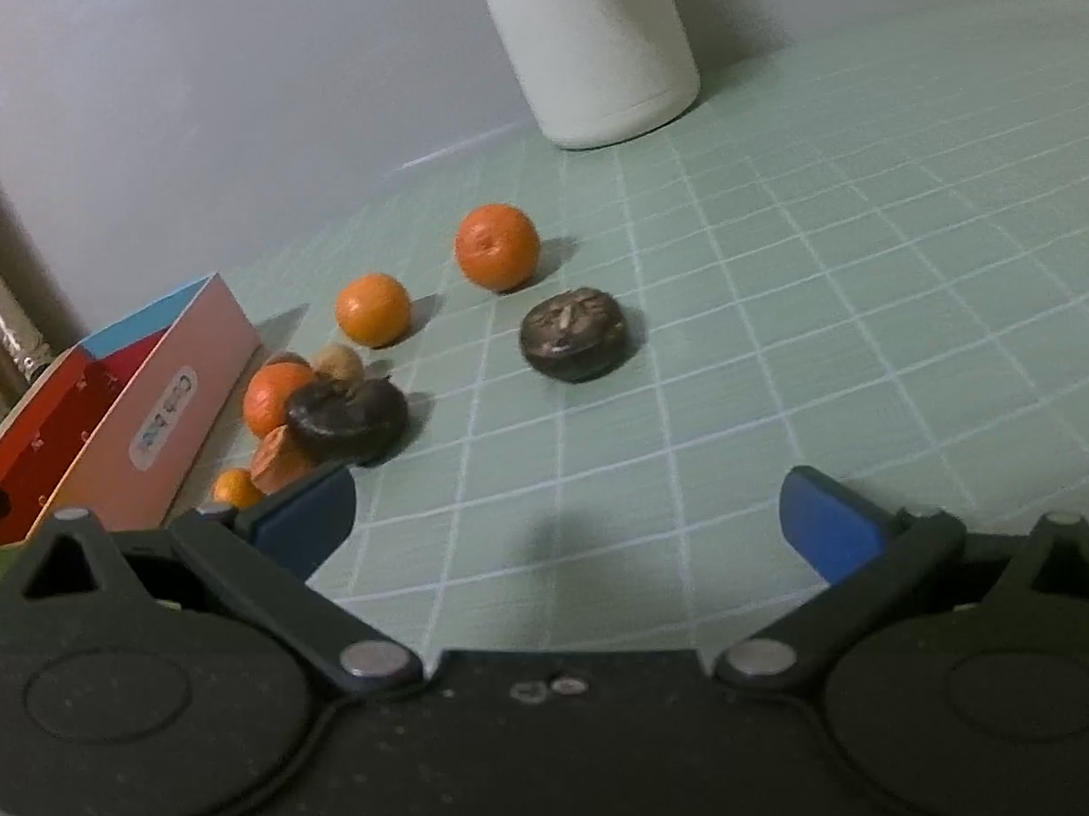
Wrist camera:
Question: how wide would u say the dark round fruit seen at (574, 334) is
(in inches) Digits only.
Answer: 1.6

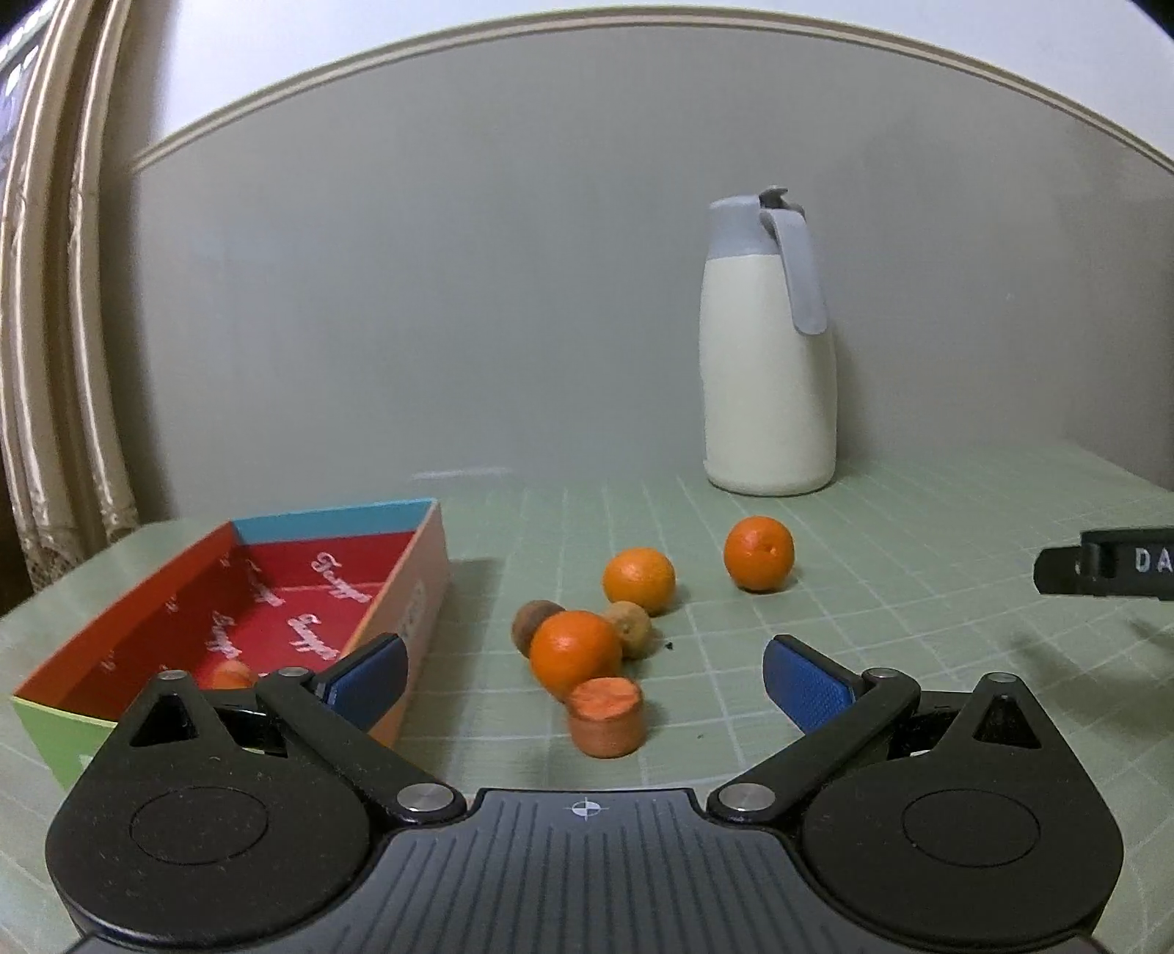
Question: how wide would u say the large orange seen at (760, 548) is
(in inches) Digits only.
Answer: 1.6

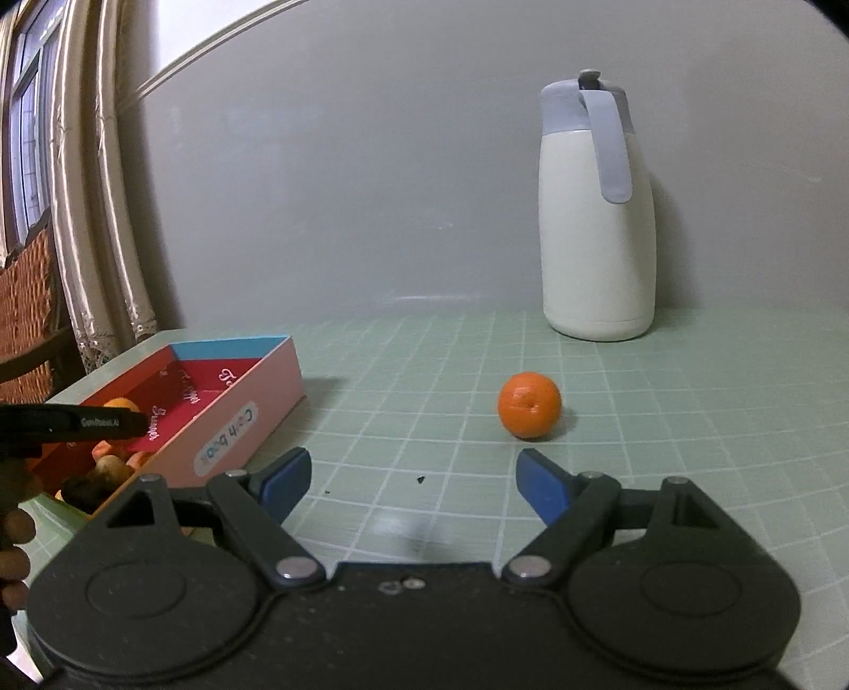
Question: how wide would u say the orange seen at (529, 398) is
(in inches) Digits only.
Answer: 1.6

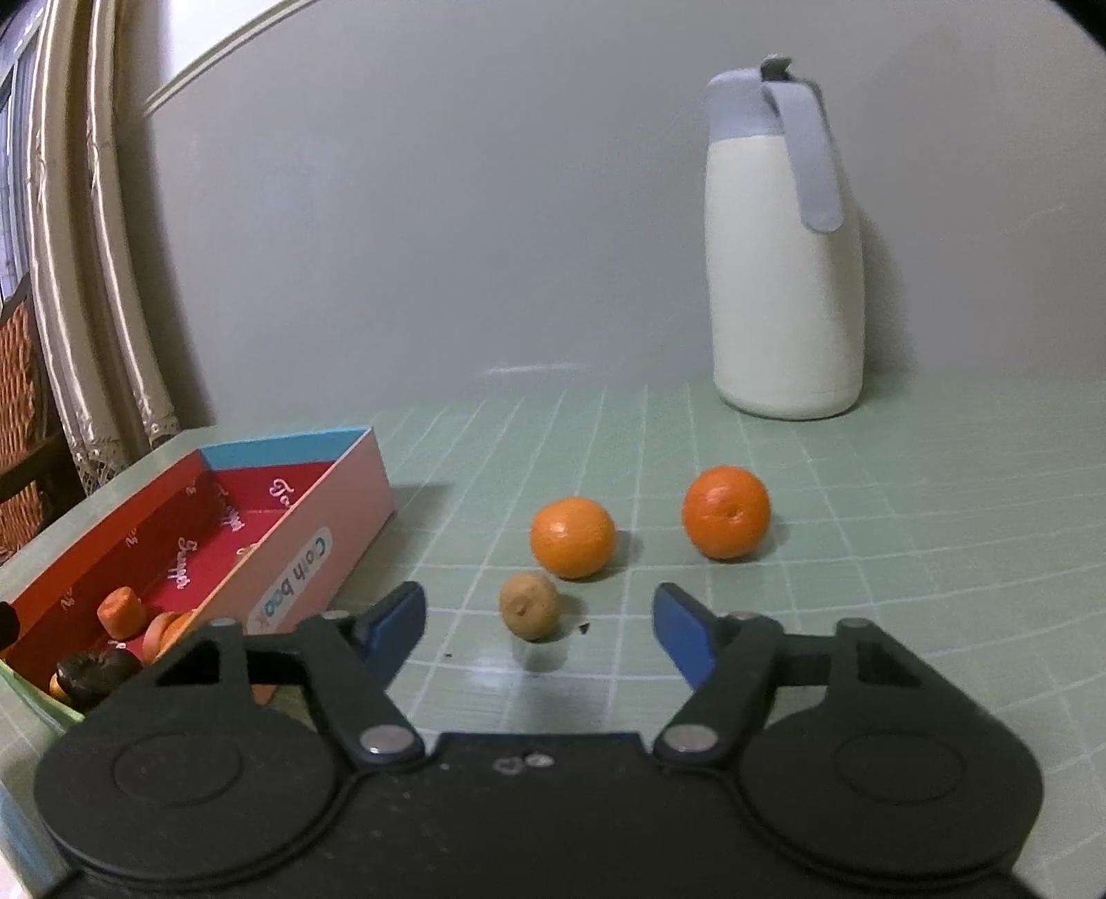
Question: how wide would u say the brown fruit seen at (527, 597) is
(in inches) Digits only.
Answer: 0.9

